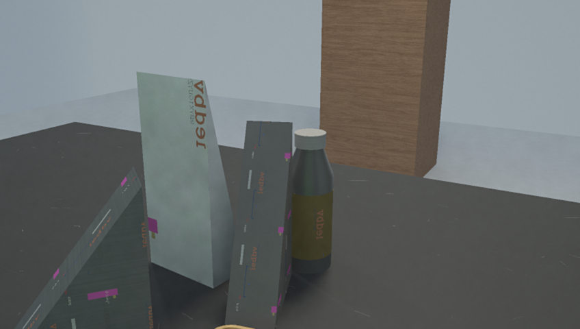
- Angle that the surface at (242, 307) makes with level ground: 57 degrees
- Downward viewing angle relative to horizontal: 17 degrees
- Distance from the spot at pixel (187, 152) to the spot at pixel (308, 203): 12.2 centimetres
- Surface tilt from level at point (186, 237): 90 degrees
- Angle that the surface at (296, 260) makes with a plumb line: 1 degree
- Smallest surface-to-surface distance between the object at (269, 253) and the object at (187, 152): 0.5 centimetres
